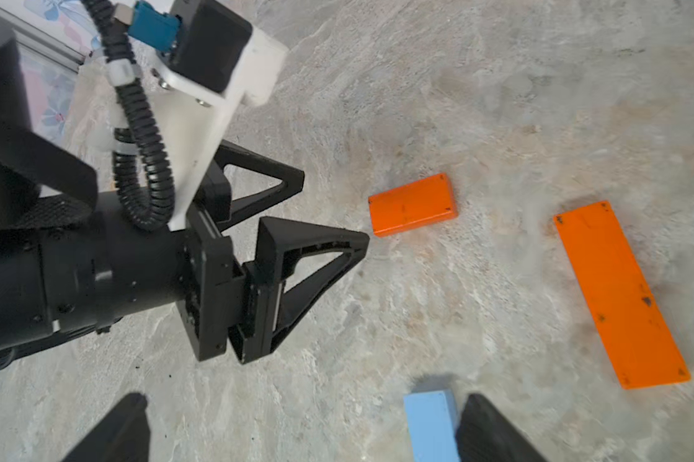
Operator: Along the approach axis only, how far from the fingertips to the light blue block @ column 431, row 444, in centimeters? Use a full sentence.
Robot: The approach depth from the fingertips to the light blue block @ column 431, row 444 is about 9.7 centimeters.
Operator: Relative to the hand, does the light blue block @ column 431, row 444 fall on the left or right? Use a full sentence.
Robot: With the gripper as reference, the light blue block @ column 431, row 444 sits to the right.
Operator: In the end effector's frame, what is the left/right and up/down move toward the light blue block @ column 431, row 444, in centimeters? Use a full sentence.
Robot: It's 7.4 centimeters right and 16.0 centimeters down in the gripper's frame.
